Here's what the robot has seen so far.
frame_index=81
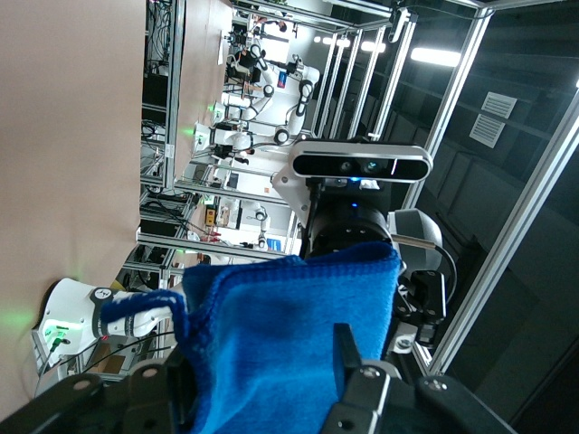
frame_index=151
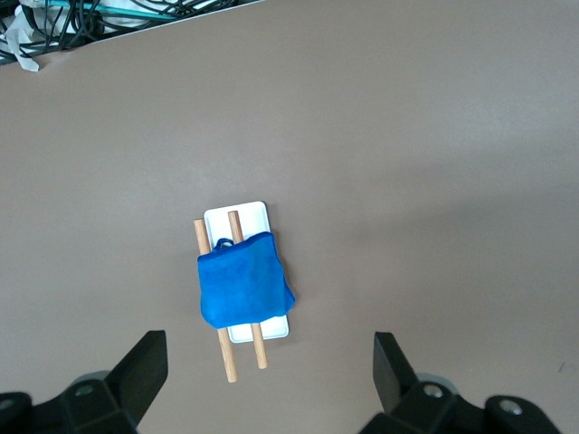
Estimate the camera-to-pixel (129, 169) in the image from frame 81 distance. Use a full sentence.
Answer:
The depth of pixel (129, 169) in the image from frame 81 is 1.279 metres.
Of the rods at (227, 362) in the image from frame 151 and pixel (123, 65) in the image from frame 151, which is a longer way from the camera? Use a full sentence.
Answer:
Looking at the rods at (227, 362) in the image from frame 151 and pixel (123, 65) in the image from frame 151, the one further back is pixel (123, 65) in the image from frame 151.
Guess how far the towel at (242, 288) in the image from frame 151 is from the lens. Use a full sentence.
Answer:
Seen from the camera, the towel at (242, 288) in the image from frame 151 lies at a depth of 0.484 metres.
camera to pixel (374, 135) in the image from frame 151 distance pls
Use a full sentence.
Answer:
Looking through the camera, pixel (374, 135) in the image from frame 151 is about 0.562 metres away.
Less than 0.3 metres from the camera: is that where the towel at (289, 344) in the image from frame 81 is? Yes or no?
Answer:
yes
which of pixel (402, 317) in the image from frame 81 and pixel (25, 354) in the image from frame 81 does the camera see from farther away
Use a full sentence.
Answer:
Given pixel (402, 317) in the image from frame 81 and pixel (25, 354) in the image from frame 81, the farther one from the lens is pixel (25, 354) in the image from frame 81.
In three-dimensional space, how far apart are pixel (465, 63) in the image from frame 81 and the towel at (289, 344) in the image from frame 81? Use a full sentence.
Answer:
The towel at (289, 344) in the image from frame 81 lies at a distance from pixel (465, 63) in the image from frame 81 of about 1.490 metres.
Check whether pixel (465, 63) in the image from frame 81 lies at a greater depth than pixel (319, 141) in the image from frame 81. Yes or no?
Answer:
yes
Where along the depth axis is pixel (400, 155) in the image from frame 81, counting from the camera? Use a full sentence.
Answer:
Pixel (400, 155) in the image from frame 81 is at a depth of 0.230 metres.
